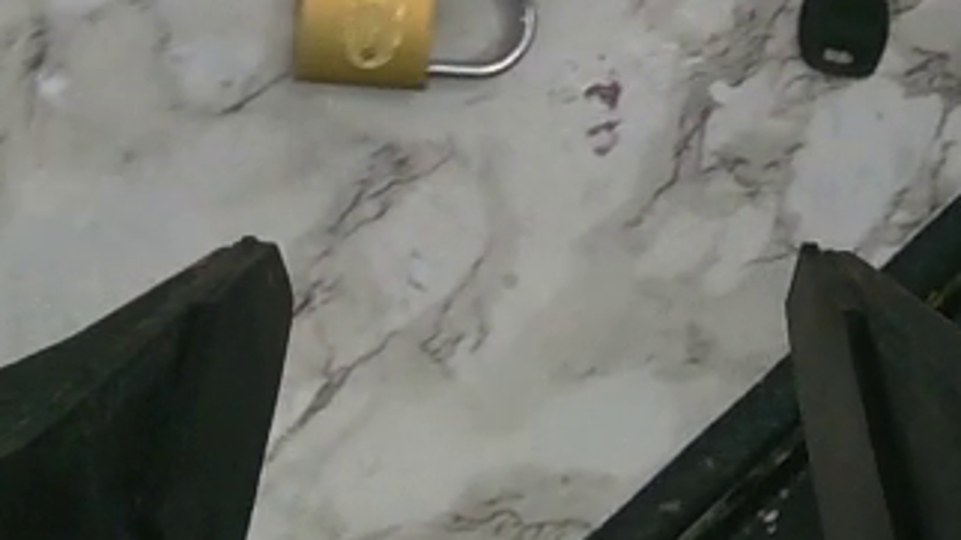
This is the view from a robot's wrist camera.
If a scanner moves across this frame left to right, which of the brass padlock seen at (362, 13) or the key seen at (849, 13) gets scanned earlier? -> The brass padlock.
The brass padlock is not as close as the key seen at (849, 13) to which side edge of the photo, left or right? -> Right.
